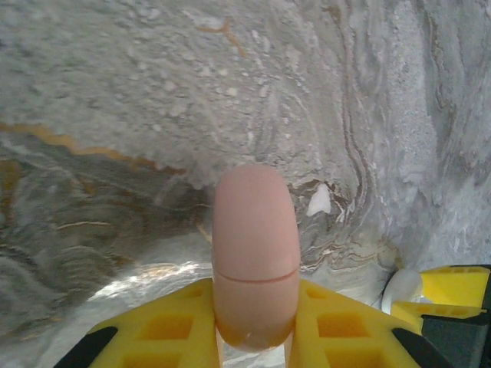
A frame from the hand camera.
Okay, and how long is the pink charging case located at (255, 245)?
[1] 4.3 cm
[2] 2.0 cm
[1] 4.3 cm
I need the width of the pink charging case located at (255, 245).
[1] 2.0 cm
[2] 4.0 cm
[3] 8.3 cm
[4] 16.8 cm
[1] 2.0 cm
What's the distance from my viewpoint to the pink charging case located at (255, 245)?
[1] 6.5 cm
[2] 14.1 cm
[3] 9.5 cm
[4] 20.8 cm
[1] 6.5 cm
